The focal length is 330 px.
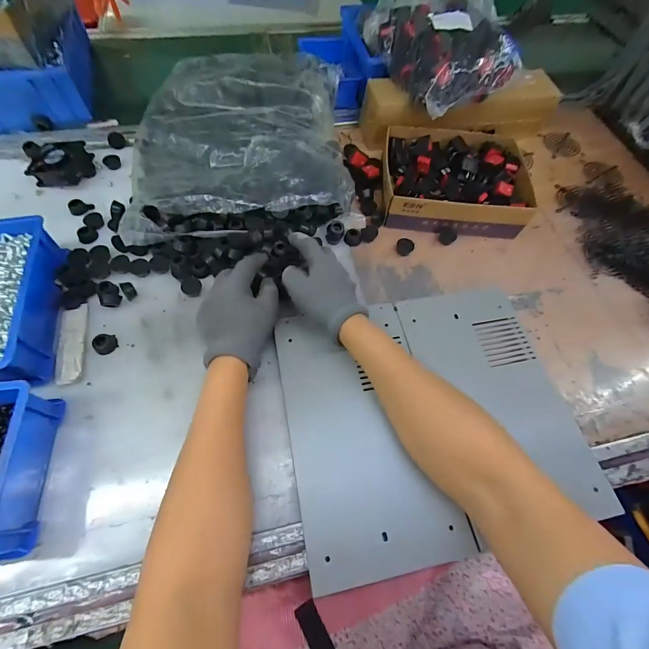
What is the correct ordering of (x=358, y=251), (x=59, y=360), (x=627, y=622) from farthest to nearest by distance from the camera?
1. (x=358, y=251)
2. (x=59, y=360)
3. (x=627, y=622)

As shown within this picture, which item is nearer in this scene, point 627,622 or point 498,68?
point 627,622

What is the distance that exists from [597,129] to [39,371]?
0.941 metres

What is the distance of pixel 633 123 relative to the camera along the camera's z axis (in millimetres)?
589

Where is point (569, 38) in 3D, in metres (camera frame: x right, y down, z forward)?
(0.686, -0.801, 0.937)

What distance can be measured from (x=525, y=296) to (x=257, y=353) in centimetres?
37.0

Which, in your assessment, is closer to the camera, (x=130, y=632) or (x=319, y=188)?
(x=130, y=632)

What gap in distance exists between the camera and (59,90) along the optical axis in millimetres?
518

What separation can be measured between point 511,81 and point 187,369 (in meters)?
0.616

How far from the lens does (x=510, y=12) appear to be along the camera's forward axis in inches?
30.15

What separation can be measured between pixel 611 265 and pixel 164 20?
3.243 ft

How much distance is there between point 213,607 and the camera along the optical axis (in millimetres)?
238

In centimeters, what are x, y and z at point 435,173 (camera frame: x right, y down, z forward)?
(17.2, -23.4, 51.9)

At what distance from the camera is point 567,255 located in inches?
19.11

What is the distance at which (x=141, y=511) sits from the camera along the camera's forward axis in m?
0.322

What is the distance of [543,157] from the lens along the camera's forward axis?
0.573 meters

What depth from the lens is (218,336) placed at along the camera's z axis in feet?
1.139

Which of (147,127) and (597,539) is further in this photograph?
(147,127)

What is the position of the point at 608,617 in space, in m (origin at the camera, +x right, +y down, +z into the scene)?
(0.153, 0.158, 0.181)

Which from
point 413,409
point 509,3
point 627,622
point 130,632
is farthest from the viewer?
point 509,3

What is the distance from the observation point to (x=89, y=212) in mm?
476

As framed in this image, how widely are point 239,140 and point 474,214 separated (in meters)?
0.348

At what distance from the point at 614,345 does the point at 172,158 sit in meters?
0.654
